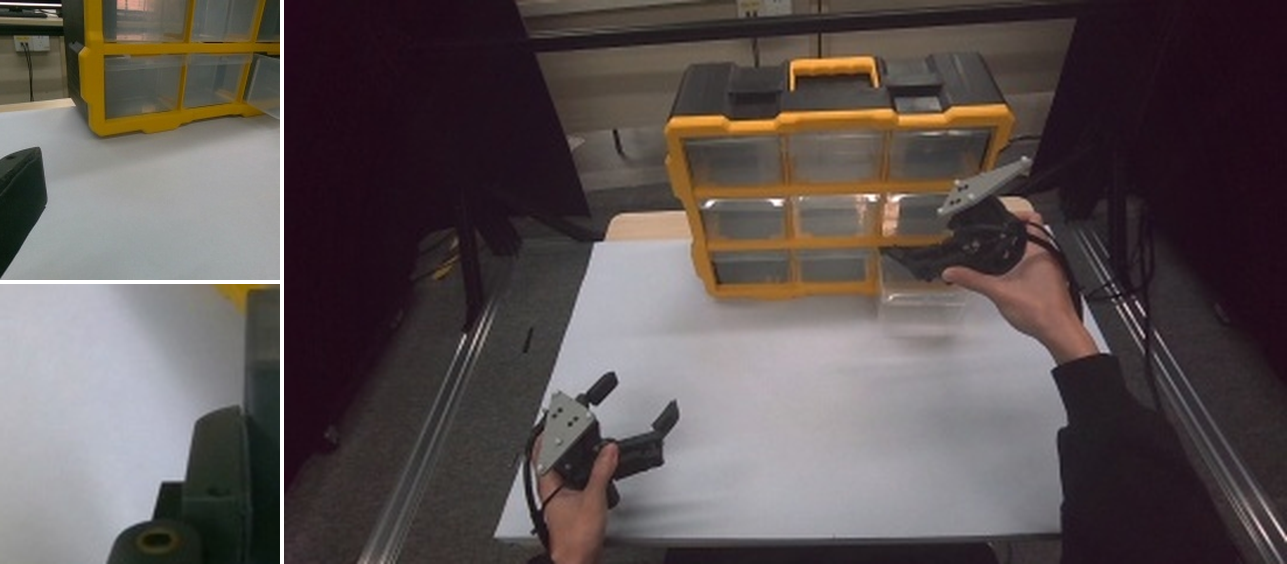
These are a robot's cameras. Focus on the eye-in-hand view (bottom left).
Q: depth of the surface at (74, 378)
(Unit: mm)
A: 318
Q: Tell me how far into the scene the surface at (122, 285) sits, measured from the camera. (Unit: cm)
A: 34.6
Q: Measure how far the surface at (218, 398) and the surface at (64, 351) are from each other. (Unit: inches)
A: 3.7
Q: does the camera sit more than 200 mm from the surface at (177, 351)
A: Yes
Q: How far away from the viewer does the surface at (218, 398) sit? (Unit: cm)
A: 30.4
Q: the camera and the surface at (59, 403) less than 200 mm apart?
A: No
